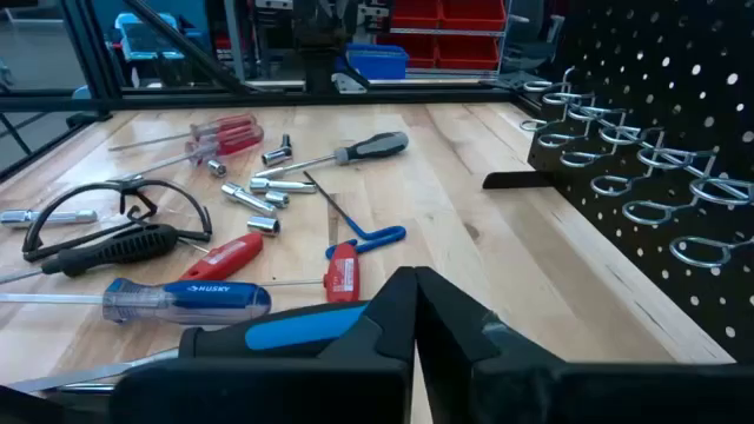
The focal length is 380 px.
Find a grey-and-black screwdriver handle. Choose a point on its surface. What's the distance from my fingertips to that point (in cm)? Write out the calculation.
Where the fingertips would meet: at (415, 279), depth ≈ 10.9 cm
Grey-and-black screwdriver handle: at (389, 143), depth ≈ 49.0 cm
Ahead = object depth - fingertip depth = 49.0 - 10.9 = 38.1 cm
Right of the fingertips ≈ 0.3 cm
Down from the fingertips ≈ -11.0 cm
Distance = √(ahead² + right² + down²) = √(38.1² + 0.3² + (-11.0)²) = 39.7 cm
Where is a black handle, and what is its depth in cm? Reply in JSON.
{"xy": [143, 243], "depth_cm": 30.8}
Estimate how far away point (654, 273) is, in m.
0.279
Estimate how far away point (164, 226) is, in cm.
31.9
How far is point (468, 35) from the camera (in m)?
3.509
